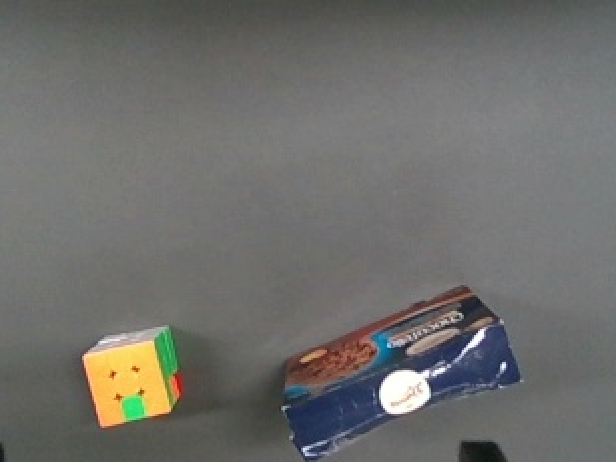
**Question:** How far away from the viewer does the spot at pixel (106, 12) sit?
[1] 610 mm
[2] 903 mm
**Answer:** [1] 610 mm

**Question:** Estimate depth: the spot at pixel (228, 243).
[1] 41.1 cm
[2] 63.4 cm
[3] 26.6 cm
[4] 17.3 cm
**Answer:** [2] 63.4 cm

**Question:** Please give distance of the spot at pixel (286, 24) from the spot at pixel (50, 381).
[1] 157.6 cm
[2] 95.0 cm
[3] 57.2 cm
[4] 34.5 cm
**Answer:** [4] 34.5 cm

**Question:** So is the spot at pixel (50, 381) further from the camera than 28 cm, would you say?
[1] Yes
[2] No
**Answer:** [1] Yes

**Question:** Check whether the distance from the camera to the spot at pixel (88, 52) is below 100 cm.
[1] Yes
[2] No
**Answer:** [1] Yes

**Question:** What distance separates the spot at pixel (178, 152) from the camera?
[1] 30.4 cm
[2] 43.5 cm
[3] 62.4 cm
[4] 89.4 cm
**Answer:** [3] 62.4 cm

